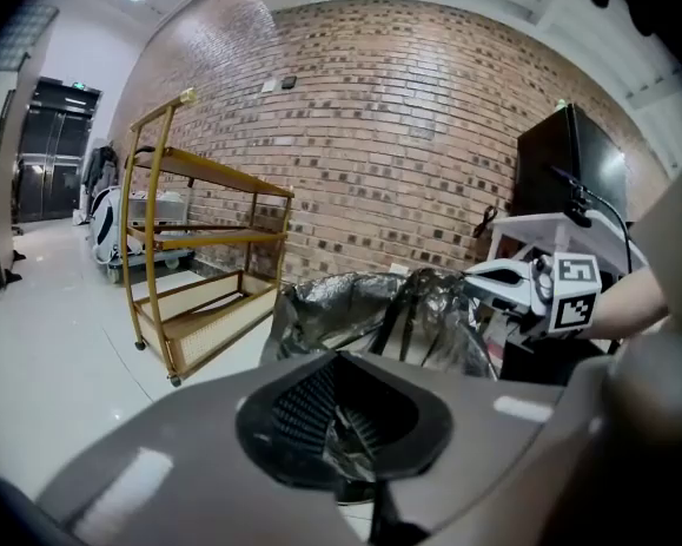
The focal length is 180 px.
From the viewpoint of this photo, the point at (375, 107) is 0.71m away.
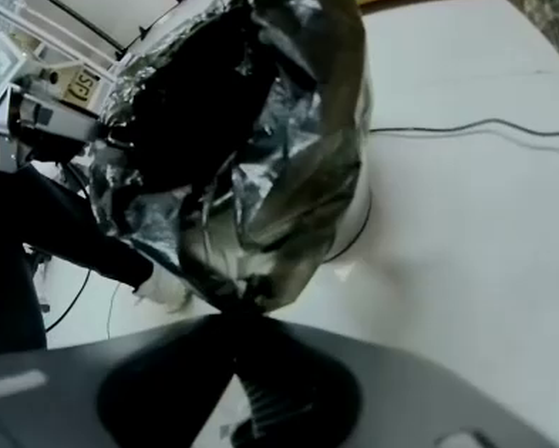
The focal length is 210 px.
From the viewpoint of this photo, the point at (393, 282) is 0.31m away.
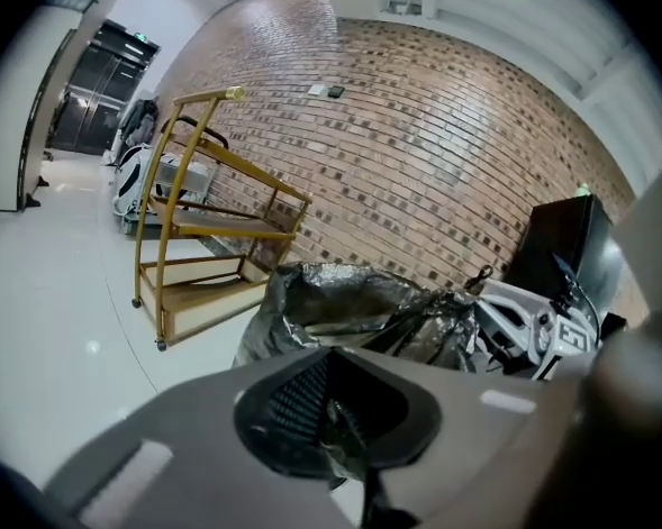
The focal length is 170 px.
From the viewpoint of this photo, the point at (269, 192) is 1.02m away.
